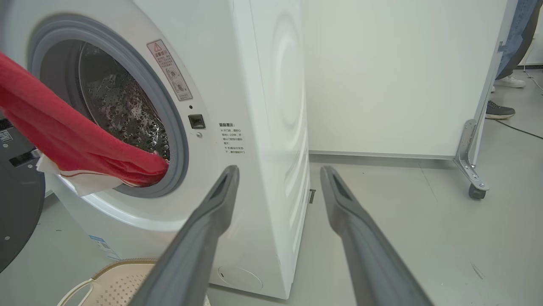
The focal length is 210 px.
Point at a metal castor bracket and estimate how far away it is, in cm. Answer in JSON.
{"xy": [480, 186], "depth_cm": 66.7}
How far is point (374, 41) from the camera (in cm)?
67.8
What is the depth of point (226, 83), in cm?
24.5
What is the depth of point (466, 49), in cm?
61.5
